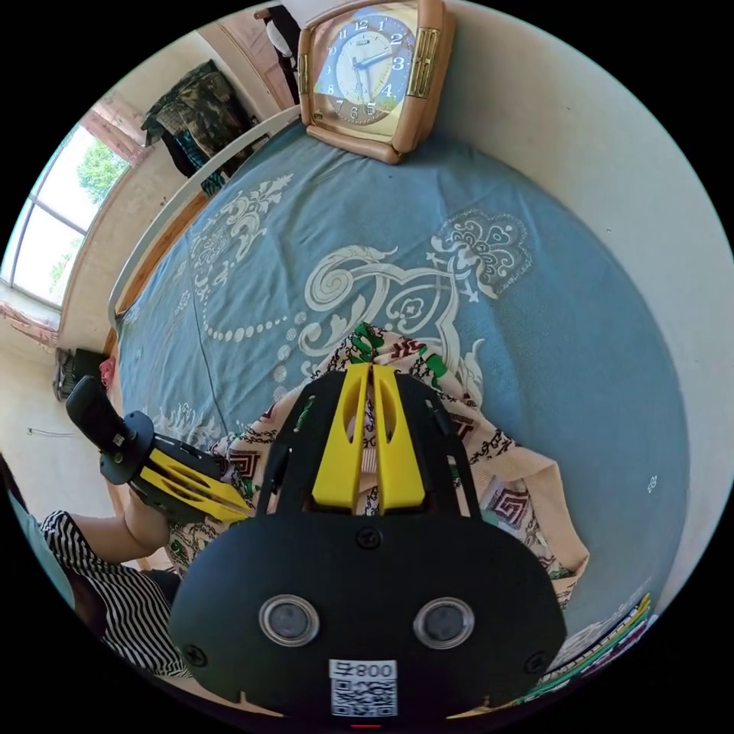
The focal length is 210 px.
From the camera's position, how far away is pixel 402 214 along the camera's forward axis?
0.24 meters

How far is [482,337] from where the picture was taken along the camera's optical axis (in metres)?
0.20

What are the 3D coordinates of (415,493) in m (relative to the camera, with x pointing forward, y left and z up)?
(0.061, -0.016, -0.038)

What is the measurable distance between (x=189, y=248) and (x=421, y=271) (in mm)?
592

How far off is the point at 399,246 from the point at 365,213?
8.5 cm

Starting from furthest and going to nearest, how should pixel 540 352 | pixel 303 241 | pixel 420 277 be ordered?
pixel 303 241 > pixel 420 277 > pixel 540 352

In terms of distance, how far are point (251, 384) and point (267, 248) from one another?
22.5cm

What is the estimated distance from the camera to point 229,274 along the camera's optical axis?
0.32m

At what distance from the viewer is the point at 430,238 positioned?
0.23 meters

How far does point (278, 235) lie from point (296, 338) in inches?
7.87

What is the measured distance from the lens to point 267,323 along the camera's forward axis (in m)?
0.28

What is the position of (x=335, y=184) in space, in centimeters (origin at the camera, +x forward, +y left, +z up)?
(28.6, 5.2, 32.8)

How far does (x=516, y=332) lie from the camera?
187 mm

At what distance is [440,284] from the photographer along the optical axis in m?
0.22

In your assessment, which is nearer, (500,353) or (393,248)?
(500,353)

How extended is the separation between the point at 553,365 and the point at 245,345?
15.11 inches

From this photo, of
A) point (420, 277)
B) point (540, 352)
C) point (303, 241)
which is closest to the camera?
point (540, 352)

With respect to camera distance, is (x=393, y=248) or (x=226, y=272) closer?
(x=393, y=248)

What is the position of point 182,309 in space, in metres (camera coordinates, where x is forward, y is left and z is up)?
(0.348, 0.392, 0.137)

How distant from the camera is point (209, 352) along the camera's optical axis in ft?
0.99

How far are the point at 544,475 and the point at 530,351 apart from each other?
0.405 feet

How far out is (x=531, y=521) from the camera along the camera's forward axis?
146 mm

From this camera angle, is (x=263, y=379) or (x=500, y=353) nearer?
(x=500, y=353)
